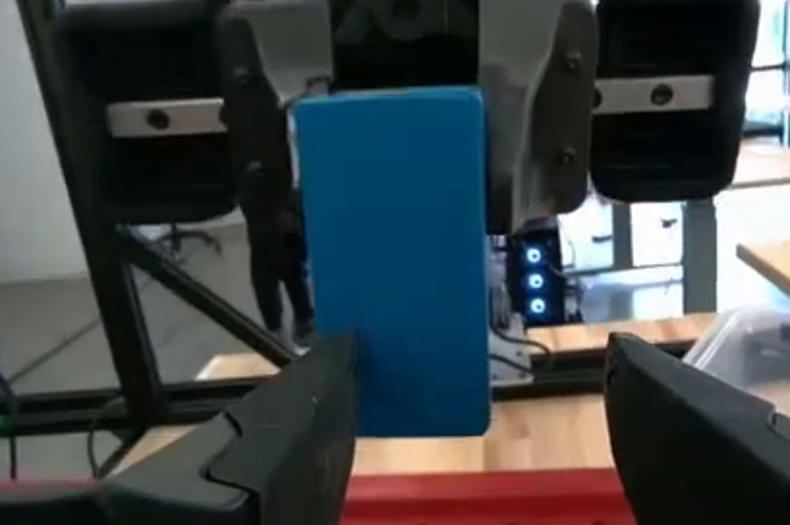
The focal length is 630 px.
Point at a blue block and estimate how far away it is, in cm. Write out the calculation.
Position in the image: (393, 143)
Opposite edges: (388, 92), (407, 435)
Span in pixels = sqrt((407 - 388)**2 + (435 - 92)**2) = 344 px
Physical span ~ 6.0 cm
Depth = focal length * physical span / span in pixels = 630 * 6.0 / 344 = 11.0 cm
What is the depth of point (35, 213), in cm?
408.9
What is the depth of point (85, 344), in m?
3.151
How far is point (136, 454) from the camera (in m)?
0.664
